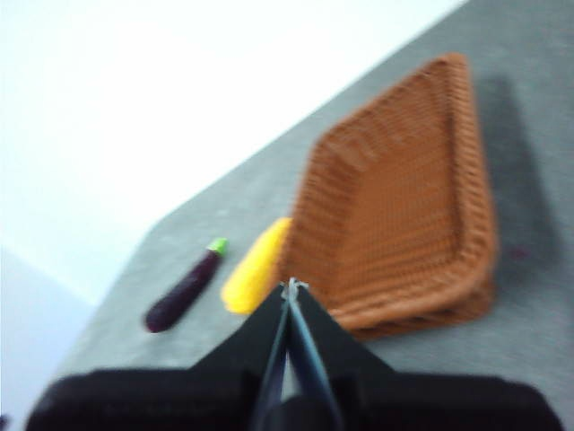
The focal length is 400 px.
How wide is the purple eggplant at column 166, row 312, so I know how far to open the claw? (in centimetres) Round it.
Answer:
roughly 3 centimetres
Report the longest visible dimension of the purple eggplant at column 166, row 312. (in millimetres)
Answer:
roughly 156 millimetres
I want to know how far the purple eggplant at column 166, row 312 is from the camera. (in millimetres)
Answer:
roughly 564 millimetres
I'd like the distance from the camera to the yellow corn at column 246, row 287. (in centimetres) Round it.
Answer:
roughly 45 centimetres
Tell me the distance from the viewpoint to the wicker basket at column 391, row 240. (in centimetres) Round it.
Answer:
roughly 37 centimetres
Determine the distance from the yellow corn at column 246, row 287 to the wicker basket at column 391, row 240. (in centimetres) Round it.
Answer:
roughly 17 centimetres
